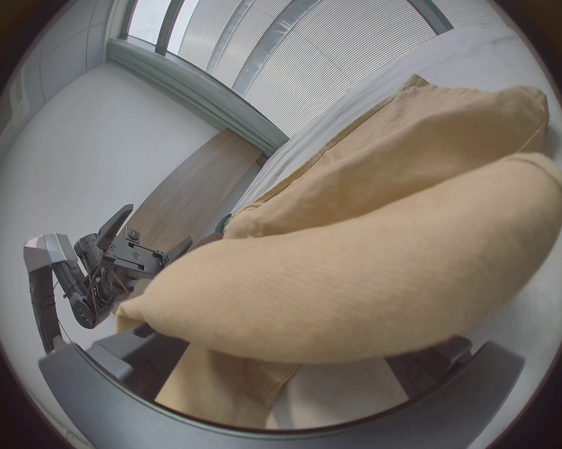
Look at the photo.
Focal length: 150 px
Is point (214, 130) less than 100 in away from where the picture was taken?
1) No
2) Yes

2)

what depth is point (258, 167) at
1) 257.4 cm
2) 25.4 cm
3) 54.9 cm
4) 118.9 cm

4)

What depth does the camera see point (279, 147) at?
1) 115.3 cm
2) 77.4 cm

1)

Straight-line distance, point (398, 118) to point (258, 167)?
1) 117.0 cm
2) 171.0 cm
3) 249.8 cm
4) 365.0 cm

1)

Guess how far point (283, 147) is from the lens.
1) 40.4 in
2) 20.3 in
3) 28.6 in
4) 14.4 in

1)

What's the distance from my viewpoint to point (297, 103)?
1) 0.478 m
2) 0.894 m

2)

